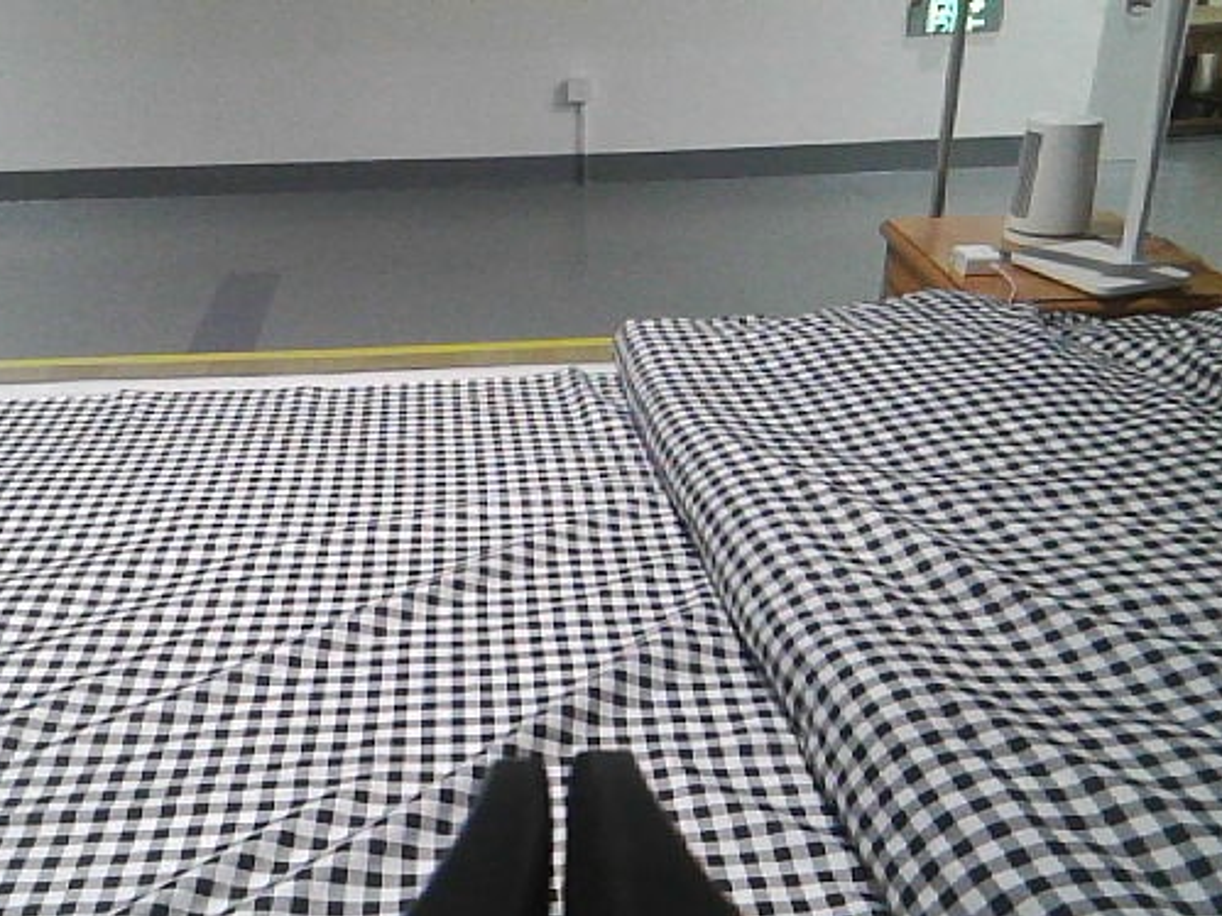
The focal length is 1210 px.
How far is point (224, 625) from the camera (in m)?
0.99
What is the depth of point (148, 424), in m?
1.38
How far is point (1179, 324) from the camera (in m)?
1.49
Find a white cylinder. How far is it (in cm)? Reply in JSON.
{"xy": [1059, 170], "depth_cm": 189.9}
